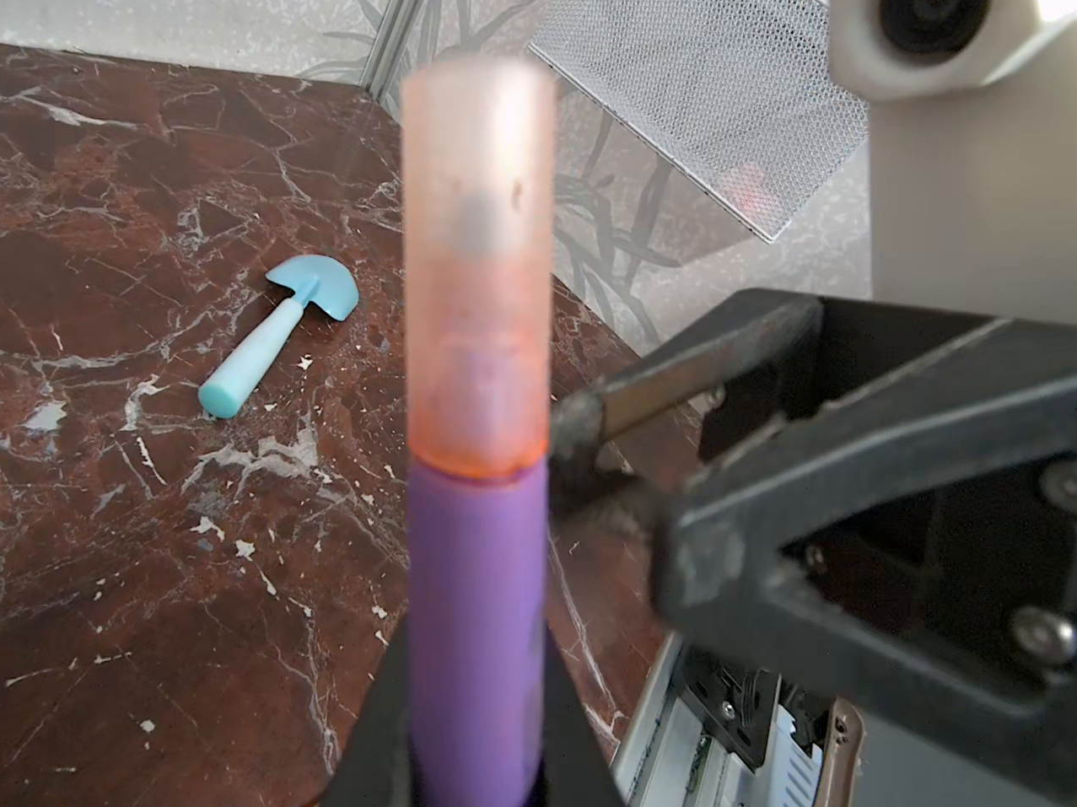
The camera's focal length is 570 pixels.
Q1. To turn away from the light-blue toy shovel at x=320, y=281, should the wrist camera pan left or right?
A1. Right

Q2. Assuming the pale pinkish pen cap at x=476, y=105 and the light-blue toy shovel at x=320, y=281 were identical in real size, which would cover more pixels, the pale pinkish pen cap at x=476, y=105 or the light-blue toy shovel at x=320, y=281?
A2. The pale pinkish pen cap

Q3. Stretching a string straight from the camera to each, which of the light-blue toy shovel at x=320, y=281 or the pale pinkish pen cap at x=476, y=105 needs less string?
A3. The pale pinkish pen cap

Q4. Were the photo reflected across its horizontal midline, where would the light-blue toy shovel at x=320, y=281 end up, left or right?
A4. Left

